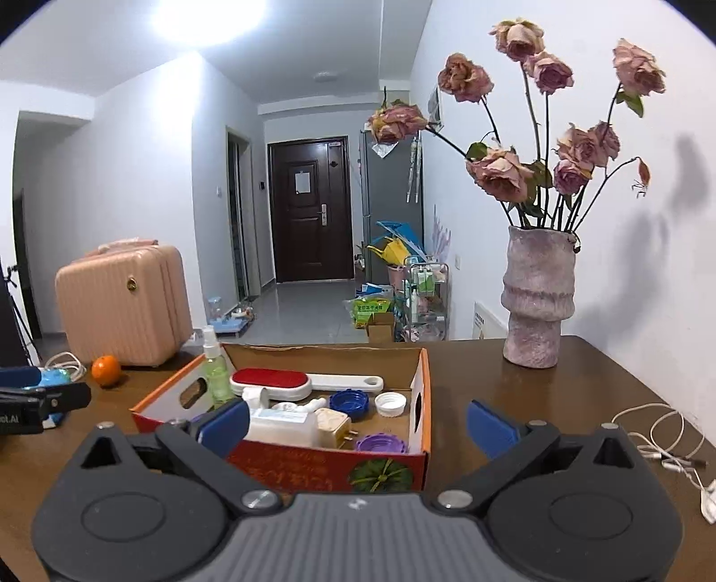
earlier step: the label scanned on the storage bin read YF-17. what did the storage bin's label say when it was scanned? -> the storage bin's label read YF-17.
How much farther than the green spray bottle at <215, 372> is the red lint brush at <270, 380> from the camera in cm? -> 6.1
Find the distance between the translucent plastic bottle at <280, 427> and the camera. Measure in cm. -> 31.0
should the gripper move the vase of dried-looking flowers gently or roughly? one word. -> gently
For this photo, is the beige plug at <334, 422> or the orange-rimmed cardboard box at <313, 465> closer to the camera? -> orange-rimmed cardboard box
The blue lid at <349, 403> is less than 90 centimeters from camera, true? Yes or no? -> Yes.
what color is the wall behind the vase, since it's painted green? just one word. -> white
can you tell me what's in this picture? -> a gripper faces a brown table with an open box of small household items, a pink case and a vase of roses, with a hallway and a dark door behind.
